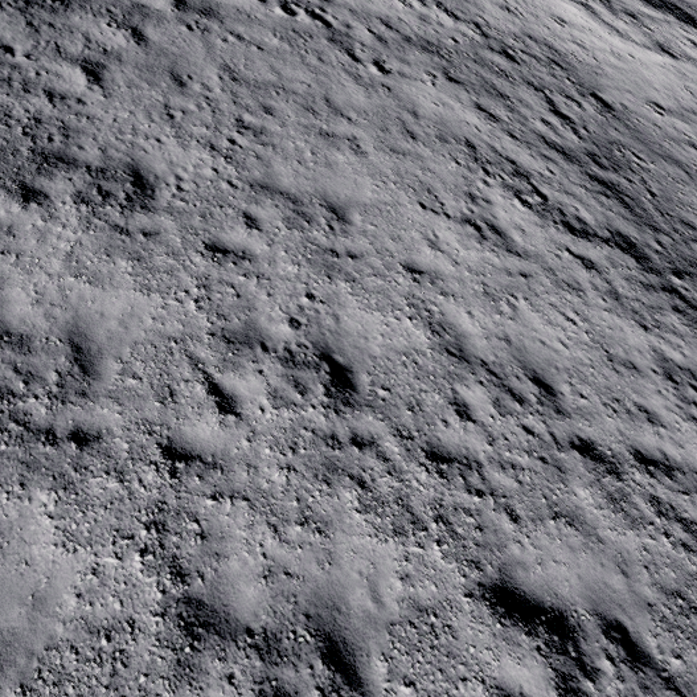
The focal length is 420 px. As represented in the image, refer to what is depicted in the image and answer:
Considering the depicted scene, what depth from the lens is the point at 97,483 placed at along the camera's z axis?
20.2ft

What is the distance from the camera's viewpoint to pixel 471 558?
6.43 m

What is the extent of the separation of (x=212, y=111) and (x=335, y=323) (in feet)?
22.4

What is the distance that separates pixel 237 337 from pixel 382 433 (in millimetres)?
3071

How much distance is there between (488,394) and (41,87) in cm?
1215

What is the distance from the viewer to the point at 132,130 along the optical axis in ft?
32.2

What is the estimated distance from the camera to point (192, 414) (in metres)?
6.86

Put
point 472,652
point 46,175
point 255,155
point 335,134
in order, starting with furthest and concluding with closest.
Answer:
point 335,134 > point 255,155 > point 46,175 > point 472,652

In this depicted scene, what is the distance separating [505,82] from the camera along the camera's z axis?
14.3 metres

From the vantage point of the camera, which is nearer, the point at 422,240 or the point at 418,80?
the point at 422,240

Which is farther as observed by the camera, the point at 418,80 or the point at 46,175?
the point at 418,80

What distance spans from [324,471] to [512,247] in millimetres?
7104

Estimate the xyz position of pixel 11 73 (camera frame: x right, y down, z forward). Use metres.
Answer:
(-7.82, -6.42, 10.02)

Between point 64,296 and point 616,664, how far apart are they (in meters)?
10.3

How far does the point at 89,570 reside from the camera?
5.66 metres

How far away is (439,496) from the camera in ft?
22.4

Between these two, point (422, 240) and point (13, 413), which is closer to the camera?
point (13, 413)

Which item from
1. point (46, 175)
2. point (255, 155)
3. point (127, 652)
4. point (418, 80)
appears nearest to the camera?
point (127, 652)

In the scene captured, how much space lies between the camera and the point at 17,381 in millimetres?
6692

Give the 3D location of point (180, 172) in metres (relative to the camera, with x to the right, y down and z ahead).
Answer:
(-3.69, -3.91, 9.42)

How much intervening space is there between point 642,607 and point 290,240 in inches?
351

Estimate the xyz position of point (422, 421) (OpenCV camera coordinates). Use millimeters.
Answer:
(1321, 1266, 7444)

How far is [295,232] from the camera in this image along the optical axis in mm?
9151
